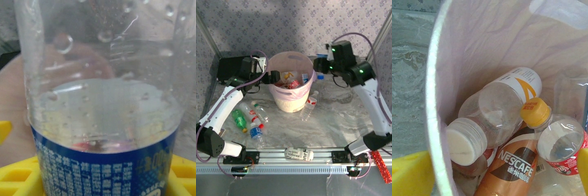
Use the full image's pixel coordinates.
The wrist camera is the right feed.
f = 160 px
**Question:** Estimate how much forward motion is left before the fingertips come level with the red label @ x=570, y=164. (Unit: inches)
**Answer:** I'd say 2.2 in.

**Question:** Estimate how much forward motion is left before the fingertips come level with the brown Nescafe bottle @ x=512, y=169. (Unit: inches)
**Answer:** I'd say 2.5 in.

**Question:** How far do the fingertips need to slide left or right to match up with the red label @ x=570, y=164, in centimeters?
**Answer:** Should be 6.9 cm right.

